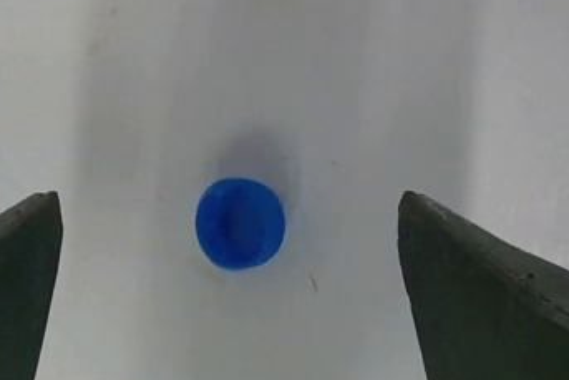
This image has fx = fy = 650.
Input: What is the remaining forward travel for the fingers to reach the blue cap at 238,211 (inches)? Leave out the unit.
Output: 1.5
